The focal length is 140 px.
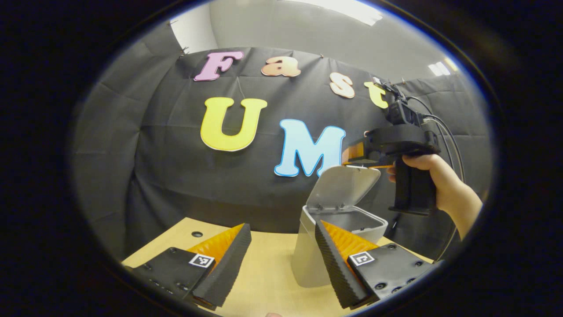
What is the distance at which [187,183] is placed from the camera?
0.656 metres

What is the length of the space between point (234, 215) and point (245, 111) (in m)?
0.651

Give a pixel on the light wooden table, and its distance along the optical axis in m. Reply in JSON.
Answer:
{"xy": [268, 268], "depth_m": 0.384}

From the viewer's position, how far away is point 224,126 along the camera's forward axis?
69.5cm

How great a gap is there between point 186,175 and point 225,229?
399 millimetres

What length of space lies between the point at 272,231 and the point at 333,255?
2.451 ft

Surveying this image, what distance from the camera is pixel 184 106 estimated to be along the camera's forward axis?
0.658 meters

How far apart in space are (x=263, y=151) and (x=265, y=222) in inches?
17.38

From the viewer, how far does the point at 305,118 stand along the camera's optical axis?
747 mm

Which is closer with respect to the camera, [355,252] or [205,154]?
[355,252]

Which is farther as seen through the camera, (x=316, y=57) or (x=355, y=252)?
(x=316, y=57)

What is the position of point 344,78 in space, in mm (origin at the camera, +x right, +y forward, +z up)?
(460, 761, 680)

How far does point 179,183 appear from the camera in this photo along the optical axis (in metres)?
0.649

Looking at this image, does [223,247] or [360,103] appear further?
[360,103]

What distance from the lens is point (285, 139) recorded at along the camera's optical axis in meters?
0.719

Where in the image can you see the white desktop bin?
(308,259)

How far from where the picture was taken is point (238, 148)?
2.291 feet

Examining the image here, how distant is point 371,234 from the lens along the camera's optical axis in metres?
0.248

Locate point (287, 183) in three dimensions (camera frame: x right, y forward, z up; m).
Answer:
(0.038, 0.730, -0.130)
